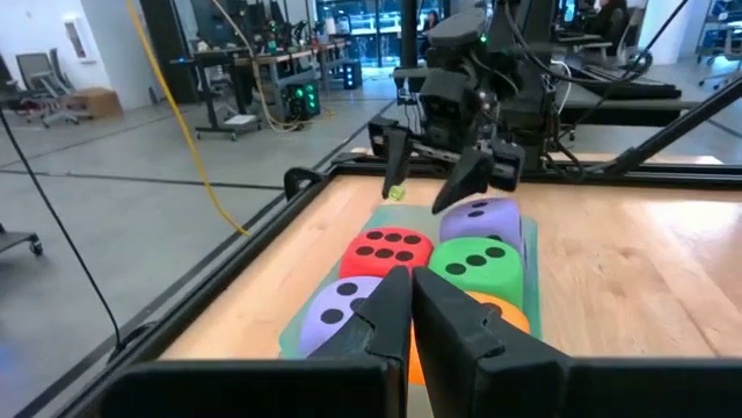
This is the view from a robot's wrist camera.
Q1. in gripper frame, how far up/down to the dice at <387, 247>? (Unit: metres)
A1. The gripper should go 0.098m down.

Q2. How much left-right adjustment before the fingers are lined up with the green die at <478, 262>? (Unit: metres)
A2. It comes to 0.078m to the right.

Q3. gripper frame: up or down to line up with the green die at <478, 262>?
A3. It's down.

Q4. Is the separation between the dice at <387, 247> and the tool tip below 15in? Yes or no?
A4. yes

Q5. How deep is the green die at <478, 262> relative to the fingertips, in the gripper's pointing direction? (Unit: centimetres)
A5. 19.1cm more.

